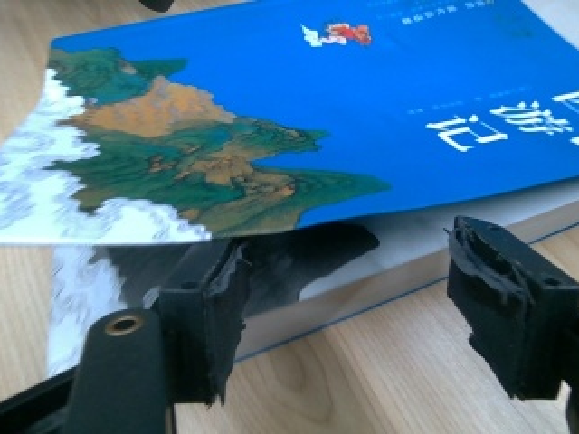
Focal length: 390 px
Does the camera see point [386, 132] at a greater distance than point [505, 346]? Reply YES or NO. YES
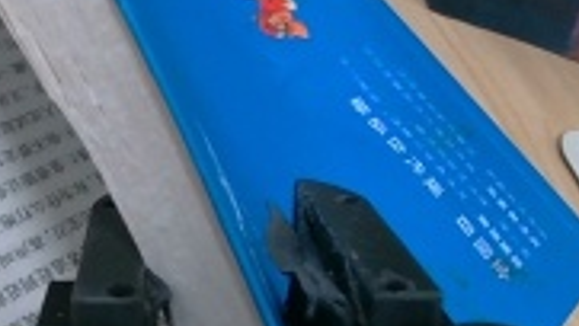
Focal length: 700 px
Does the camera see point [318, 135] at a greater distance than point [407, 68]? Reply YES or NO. NO
